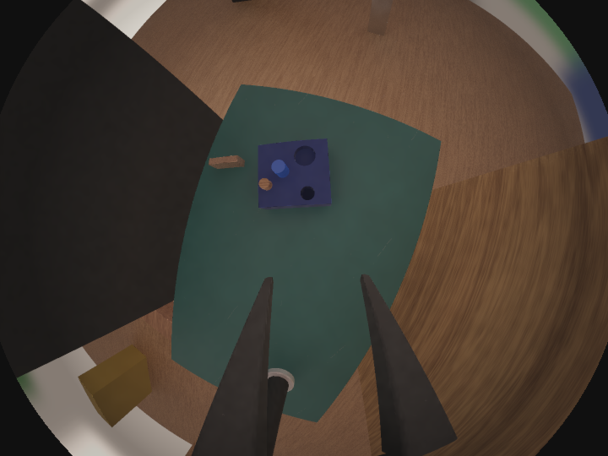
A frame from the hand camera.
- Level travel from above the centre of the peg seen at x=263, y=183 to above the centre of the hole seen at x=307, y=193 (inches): 3.2
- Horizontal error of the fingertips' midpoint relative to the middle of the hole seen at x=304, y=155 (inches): 6.9
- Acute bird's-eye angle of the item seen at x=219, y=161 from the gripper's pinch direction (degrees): 2
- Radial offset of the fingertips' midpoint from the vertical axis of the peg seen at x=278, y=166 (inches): 6.3
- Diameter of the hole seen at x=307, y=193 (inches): 1.1
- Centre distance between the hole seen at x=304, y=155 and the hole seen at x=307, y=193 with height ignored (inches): 3.0
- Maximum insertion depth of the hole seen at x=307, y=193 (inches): 1.5
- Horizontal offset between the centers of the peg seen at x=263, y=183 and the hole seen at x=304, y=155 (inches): 3.7
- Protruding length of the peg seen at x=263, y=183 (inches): 0.9
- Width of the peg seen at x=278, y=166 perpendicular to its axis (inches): 1.0
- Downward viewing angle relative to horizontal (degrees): 83
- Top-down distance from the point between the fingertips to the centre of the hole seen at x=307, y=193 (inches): 3.9
